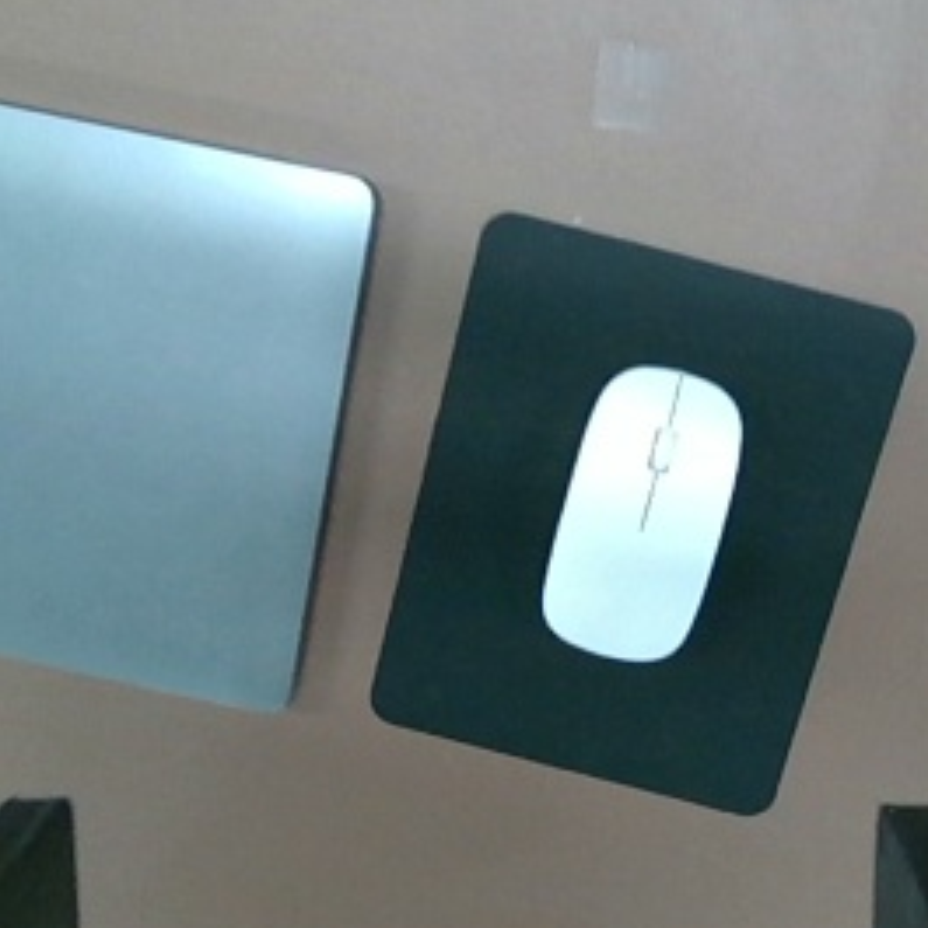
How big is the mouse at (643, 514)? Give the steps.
Physical span ≈ 11.4 cm
Edge pixels: (606, 658), (681, 373)
Apparent span = √((681 − 606)² + (658 − 373)²) = 295 px
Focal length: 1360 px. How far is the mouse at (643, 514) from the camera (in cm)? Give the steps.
Depth = focal length × physical span ÷ apparent span = 1360 × 11.4 ÷ 295 = 52.6 cm
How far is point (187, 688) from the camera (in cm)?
52.8
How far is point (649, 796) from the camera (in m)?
0.534
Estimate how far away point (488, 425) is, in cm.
51.0
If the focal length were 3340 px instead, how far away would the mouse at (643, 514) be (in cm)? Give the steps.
Depth = focal length × physical span ÷ apparent span = 3340 × 11.4 ÷ 295 = 129.1 cm
